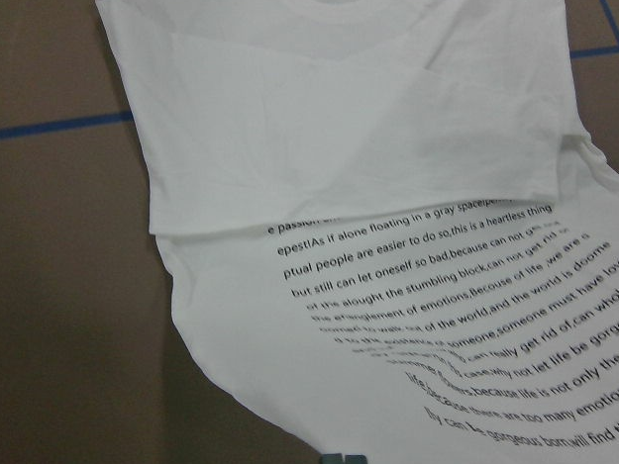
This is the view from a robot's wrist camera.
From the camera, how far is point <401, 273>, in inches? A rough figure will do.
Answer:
18 in or so.
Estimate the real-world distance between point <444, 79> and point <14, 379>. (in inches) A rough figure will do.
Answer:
Approximately 21 in.
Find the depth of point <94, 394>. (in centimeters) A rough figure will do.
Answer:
Looks like 39 cm.
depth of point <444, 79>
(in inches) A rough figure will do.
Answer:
About 21 in from the camera.
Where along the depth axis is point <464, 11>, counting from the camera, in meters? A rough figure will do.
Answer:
Estimated at 0.56 m.
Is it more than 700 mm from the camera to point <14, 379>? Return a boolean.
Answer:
false
